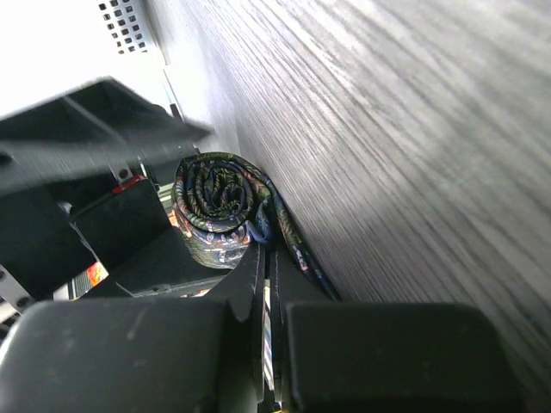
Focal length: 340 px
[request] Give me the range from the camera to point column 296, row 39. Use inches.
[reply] Roughly 3 in
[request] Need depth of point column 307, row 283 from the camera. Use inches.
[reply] Roughly 4 in
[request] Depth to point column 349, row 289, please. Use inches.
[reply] Roughly 4 in
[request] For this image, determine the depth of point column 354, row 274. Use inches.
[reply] Roughly 4 in
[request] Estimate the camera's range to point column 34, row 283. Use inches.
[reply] Roughly 7 in
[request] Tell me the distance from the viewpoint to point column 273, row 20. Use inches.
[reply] Roughly 3 in
